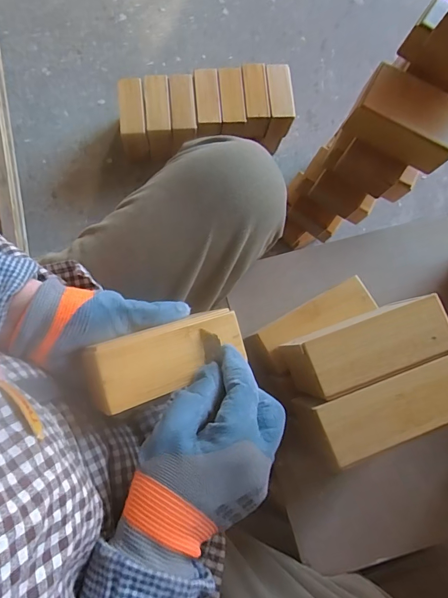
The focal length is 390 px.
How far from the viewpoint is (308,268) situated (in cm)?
49.3

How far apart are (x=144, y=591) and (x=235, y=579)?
18.3cm

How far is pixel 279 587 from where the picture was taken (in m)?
0.380

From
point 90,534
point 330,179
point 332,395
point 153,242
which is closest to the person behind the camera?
point 90,534

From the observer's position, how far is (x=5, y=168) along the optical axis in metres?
0.697

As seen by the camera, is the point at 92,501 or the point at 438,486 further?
the point at 438,486

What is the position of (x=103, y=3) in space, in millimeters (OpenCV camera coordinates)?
(-317, -779, 965)

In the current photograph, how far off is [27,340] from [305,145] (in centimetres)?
83.7

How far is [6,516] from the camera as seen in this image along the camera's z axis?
16.2 cm

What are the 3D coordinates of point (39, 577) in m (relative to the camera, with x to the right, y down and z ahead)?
(-0.085, 0.128, 0.180)

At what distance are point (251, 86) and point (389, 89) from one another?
0.395 metres

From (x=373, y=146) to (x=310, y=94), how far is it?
1.797 ft

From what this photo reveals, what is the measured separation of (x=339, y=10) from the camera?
1.006 meters

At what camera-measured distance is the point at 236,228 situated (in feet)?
1.247

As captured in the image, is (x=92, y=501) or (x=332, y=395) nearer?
(x=92, y=501)

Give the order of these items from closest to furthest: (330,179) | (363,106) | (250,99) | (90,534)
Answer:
(90,534)
(363,106)
(330,179)
(250,99)

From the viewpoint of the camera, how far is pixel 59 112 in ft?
2.905

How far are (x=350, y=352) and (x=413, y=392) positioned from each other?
58mm

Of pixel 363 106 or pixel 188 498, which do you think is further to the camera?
pixel 363 106

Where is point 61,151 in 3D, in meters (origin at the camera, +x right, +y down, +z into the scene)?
(-0.386, -0.351, 0.878)

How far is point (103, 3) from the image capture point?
966mm

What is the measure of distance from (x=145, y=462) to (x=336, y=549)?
0.974ft

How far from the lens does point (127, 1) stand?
3.191 ft
